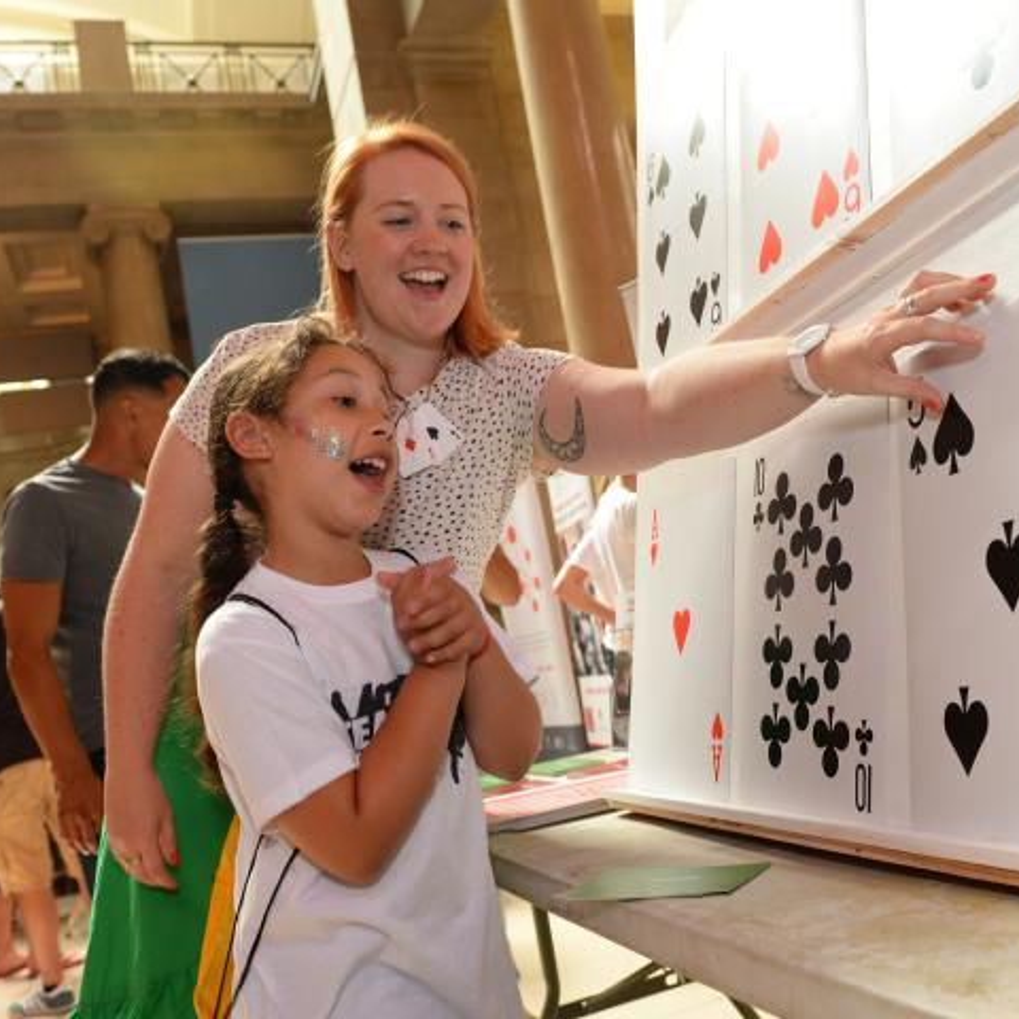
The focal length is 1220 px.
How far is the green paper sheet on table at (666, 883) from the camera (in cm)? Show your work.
Edge pixels: (569, 888), (758, 877)
Physical size ≈ 20.2 cm
Apparent size = √((758 - 569)² + (888 - 877)²) = 189 px
Depth = focal length · physical size / apparent size = 1220 · 20.2 / 189 = 130.4 cm
